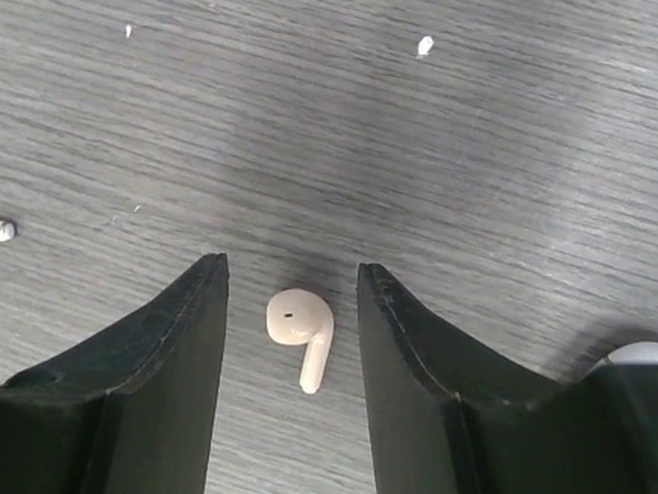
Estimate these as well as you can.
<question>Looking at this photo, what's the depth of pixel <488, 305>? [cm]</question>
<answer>16 cm.</answer>
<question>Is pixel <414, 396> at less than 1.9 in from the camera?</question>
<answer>No.</answer>
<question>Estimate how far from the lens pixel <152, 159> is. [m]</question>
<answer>0.16 m.</answer>
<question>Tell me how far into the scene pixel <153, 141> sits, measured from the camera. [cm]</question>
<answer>16 cm.</answer>
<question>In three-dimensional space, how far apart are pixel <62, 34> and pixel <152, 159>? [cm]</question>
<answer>4 cm.</answer>
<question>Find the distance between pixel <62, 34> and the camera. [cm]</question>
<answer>16 cm.</answer>
